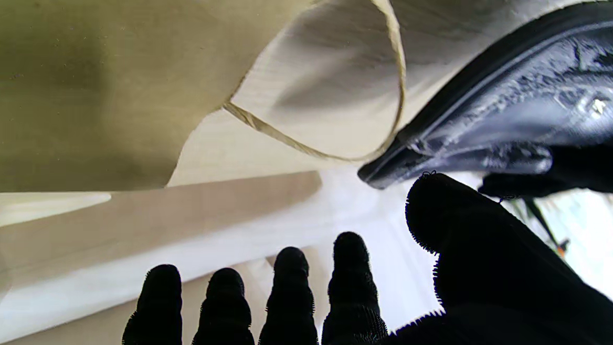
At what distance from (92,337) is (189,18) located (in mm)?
412

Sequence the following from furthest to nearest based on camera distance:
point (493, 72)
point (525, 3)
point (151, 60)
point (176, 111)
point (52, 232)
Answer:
point (52, 232) > point (525, 3) > point (493, 72) > point (176, 111) > point (151, 60)

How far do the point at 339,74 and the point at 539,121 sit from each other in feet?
0.589

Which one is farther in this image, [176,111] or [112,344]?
[112,344]

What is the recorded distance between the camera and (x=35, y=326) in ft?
1.001

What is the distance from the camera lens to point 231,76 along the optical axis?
10.9cm

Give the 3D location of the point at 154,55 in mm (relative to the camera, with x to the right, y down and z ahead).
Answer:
(-49, -37, 90)

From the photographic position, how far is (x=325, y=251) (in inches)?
20.90

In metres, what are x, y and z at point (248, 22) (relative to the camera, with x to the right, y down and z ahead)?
(-0.018, -0.046, 0.088)

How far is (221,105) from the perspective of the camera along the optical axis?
126mm

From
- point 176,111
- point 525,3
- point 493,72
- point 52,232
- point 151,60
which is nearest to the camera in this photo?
point 151,60

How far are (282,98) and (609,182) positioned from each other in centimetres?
31.0

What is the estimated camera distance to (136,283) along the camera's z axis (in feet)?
1.212

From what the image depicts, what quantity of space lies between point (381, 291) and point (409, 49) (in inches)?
16.92

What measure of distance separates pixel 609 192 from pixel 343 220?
1.274ft

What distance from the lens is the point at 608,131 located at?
0.807 feet

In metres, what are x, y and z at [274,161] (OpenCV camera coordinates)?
(-0.057, -0.018, 0.503)

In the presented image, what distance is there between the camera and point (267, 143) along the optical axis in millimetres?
422

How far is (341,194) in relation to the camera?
2.067 feet

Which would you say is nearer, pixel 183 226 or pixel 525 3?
pixel 525 3

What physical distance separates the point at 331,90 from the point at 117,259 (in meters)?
0.359

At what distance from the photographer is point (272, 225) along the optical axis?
1.664 ft

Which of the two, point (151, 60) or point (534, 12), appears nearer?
point (151, 60)
